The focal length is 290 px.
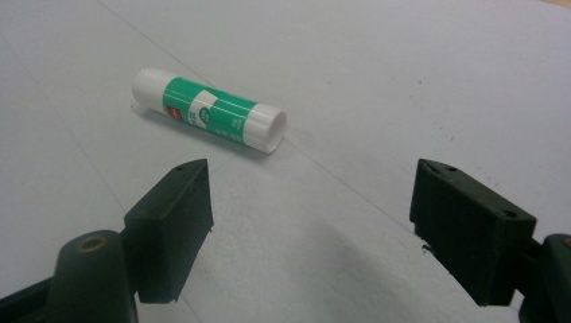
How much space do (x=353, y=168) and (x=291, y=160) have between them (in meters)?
0.035

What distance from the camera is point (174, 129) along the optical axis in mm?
185

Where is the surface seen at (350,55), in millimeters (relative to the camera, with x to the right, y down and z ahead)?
(53, -84, 233)

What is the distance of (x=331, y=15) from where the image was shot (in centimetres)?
27.6

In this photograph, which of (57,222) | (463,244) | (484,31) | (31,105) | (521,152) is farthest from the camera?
(484,31)

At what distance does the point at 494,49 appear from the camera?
9.30 inches

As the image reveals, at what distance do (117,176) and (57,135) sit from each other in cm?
6.1

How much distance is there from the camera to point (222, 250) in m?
0.136

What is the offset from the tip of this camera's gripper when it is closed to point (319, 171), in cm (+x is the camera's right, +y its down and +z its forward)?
(1.0, -0.1, 5.0)

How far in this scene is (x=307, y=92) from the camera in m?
0.206

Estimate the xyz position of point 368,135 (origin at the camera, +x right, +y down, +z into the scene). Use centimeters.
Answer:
(5.1, -1.6, 18.0)

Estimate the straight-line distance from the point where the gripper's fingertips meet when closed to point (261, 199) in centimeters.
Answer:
4.7

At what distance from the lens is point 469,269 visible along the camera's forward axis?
0.074 metres

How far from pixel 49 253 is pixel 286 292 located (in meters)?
0.112

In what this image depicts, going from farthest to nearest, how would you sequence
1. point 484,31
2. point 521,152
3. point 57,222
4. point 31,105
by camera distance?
point 484,31
point 31,105
point 521,152
point 57,222

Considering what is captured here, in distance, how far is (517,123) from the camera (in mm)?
184

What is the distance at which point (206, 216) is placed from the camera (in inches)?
3.69

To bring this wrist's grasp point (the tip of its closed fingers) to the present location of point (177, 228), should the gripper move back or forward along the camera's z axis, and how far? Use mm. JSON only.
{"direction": "back", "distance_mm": 41}

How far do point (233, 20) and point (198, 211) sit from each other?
238 millimetres

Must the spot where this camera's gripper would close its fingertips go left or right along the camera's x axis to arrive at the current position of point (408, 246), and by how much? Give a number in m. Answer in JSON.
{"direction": "right", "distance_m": 0.049}

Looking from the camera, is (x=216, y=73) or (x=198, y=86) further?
(x=216, y=73)

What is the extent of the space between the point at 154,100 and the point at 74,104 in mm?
72

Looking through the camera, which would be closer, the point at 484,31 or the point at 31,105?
the point at 31,105

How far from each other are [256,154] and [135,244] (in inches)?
4.31

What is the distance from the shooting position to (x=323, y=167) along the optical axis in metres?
0.165

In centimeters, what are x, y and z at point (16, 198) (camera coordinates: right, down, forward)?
(-14.3, 2.0, 15.5)

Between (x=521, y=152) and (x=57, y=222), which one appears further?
(x=521, y=152)
